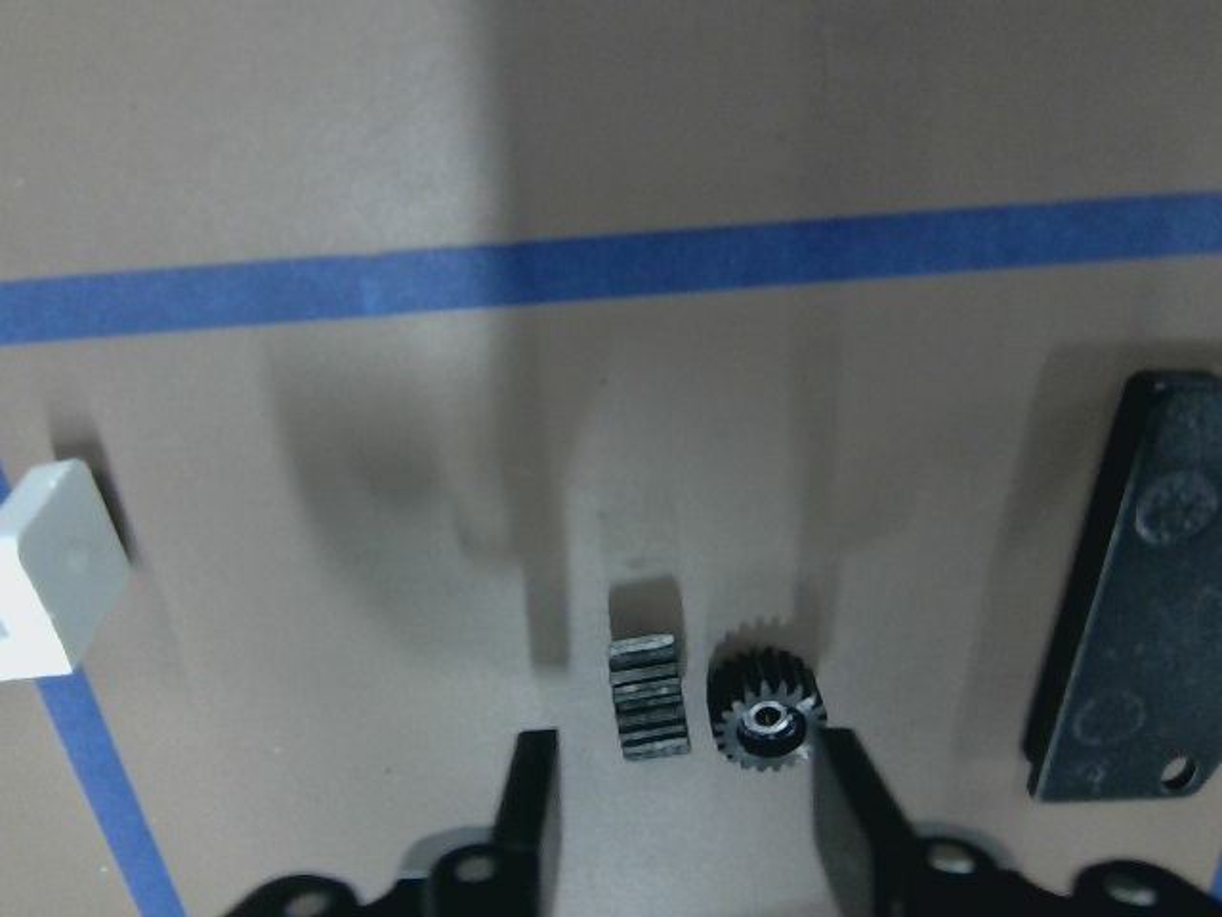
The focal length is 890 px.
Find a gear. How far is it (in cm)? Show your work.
Pixel: (766, 705)
Edges: (746, 652), (784, 766)
Apparent size = √((784 - 746)² + (766 - 652)²) = 120 px
Actual size ≈ 2.3 cm
Depth = focal length × actual size / apparent size = 890 × 2.3 / 120 = 17.1 cm
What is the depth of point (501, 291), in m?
0.142
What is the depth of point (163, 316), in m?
0.140
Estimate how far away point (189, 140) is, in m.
0.129
